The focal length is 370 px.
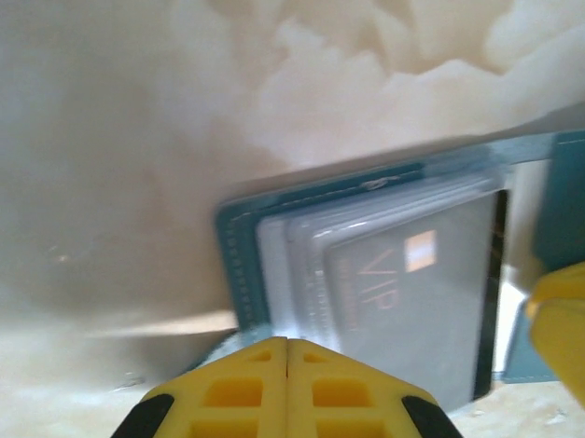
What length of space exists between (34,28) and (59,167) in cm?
2.6

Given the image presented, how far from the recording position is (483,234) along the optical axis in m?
0.12

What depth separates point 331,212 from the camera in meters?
0.10

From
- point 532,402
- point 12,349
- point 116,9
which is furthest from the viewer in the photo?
point 532,402

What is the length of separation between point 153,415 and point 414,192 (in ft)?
0.27

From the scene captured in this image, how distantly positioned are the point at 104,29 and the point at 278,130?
0.04m

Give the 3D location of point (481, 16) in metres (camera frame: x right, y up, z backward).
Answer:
(0.047, 0.050, -0.092)

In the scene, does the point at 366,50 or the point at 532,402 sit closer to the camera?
the point at 366,50

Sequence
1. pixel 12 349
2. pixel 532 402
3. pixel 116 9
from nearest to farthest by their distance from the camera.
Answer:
pixel 116 9 → pixel 12 349 → pixel 532 402

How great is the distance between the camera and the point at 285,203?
0.312ft

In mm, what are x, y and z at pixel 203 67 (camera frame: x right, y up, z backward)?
(-19, 32, -77)

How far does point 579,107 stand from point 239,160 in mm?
106

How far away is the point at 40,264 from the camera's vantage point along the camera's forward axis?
0.273 ft

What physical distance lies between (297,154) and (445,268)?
0.06 meters

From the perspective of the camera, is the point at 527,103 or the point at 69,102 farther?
the point at 527,103

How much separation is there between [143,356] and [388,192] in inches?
3.25

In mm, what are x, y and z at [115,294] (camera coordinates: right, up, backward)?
(-45, -19, -92)

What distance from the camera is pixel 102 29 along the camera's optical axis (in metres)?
0.07

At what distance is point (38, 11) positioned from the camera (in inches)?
2.58

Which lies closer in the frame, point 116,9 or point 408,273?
point 116,9

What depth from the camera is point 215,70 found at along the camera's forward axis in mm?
78

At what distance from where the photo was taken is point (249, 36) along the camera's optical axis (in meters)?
0.08

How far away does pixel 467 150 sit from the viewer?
10.7 centimetres
